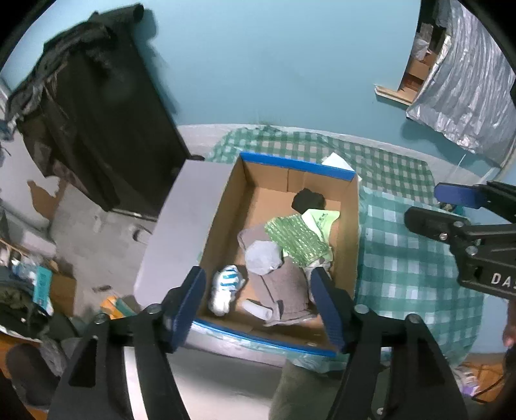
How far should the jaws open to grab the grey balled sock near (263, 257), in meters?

0.063 meters.

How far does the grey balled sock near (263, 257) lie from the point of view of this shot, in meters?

0.321 meters.

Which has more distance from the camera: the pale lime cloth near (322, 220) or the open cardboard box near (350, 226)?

The pale lime cloth.

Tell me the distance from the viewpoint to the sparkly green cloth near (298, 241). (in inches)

13.0 inches.

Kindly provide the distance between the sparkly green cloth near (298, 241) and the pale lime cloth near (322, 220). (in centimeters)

9.0 centimeters.

